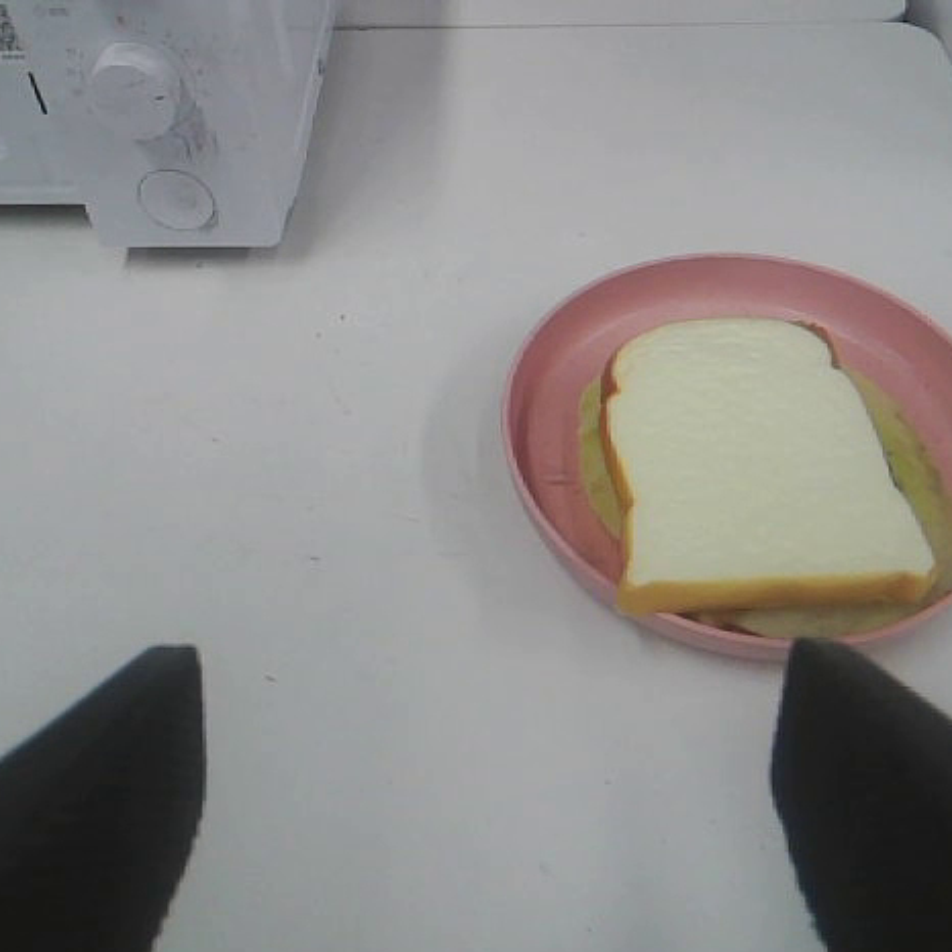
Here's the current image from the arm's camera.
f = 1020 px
Would the right arm have the shorter reach to the round button @ [174, 199], if arms stood at the photo's left and right edges? -> No
If the image were rotated 180 degrees, which side would the knob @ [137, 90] be on, left or right? -> Right
